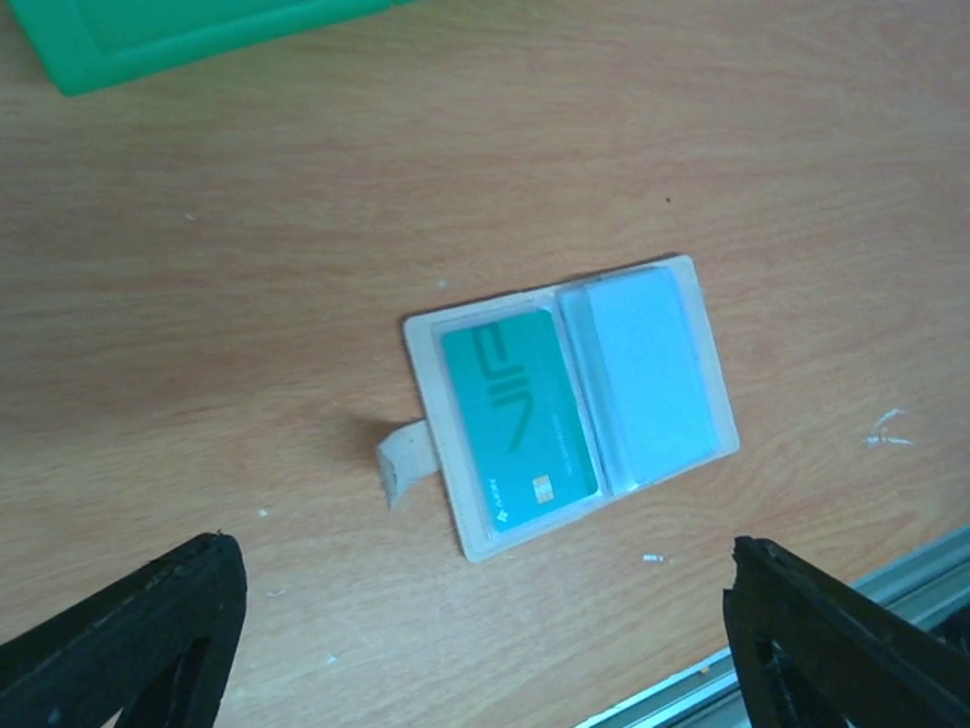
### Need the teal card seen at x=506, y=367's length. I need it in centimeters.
A ruler laid along the teal card seen at x=506, y=367 would read about 8.5 centimeters.

